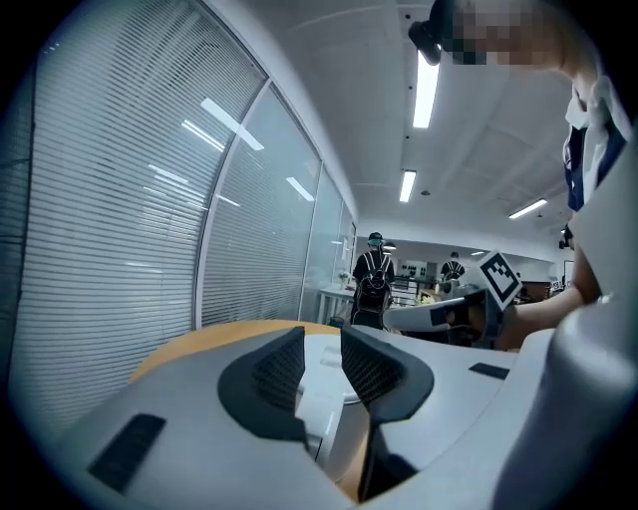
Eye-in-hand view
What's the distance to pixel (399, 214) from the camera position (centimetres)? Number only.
365.0
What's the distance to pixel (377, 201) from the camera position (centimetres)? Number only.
381.9
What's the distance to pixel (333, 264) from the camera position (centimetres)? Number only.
228.1
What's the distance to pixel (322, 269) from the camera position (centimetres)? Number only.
189.2
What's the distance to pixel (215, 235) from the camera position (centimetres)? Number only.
62.5
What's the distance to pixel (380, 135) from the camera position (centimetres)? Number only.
193.4
